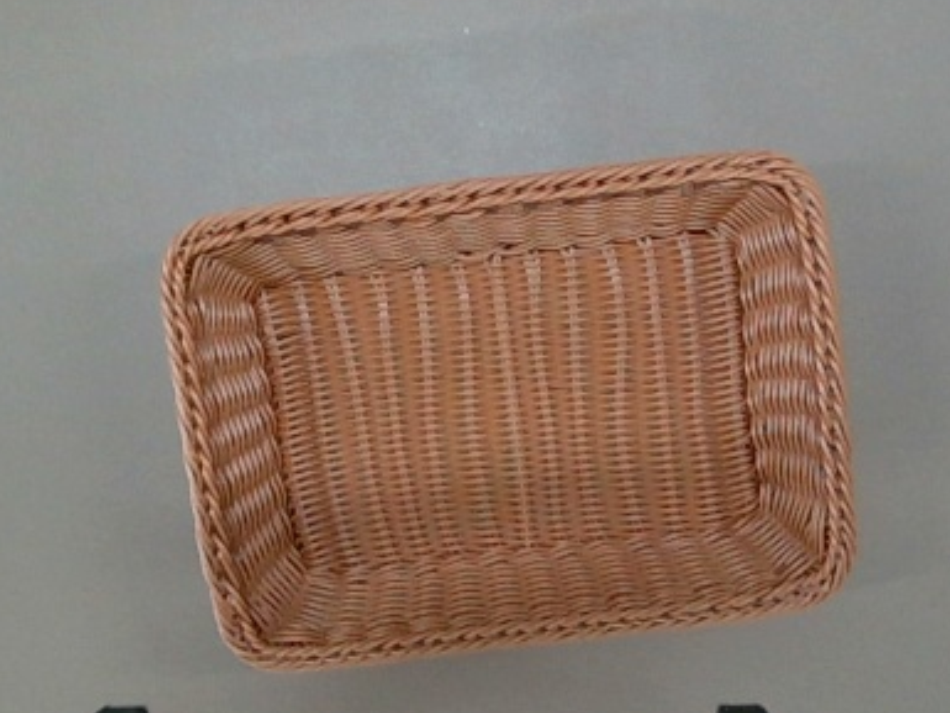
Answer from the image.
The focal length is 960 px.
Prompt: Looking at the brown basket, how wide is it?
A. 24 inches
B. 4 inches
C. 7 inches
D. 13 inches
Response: D

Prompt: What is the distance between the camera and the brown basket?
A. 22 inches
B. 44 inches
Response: A

